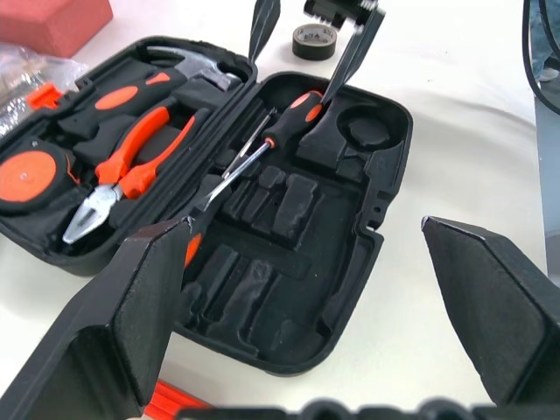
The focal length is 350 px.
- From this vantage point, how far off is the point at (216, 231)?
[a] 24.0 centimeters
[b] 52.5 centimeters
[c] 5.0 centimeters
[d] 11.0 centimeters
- a
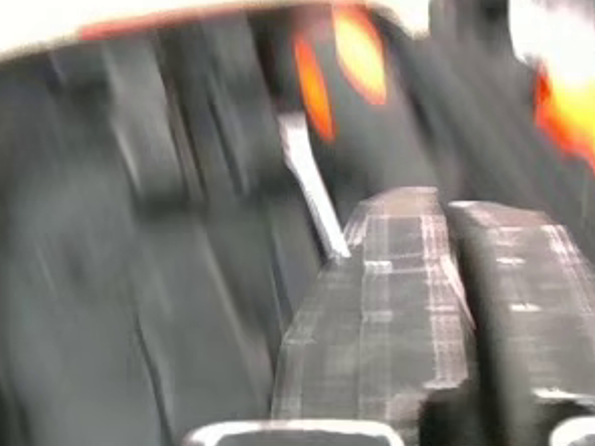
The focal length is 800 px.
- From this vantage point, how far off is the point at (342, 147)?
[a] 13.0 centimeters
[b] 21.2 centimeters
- b
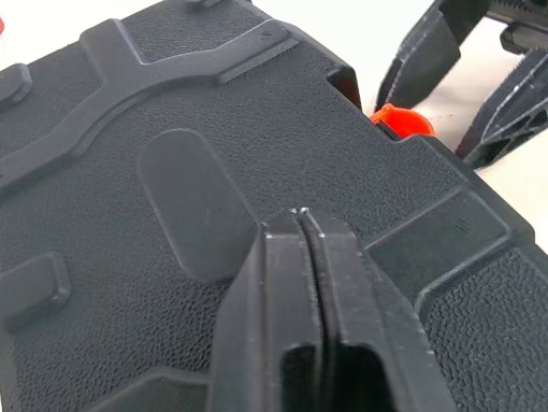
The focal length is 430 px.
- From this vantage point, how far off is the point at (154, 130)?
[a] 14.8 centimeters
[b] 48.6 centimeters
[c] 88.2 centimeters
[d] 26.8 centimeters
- a
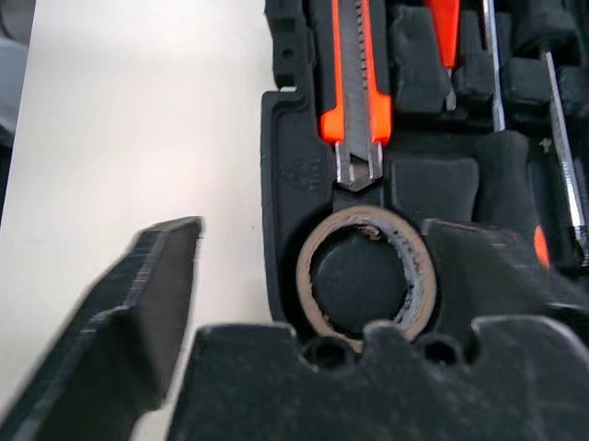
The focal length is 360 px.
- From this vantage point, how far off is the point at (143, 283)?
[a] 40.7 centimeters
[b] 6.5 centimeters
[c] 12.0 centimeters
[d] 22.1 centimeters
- b
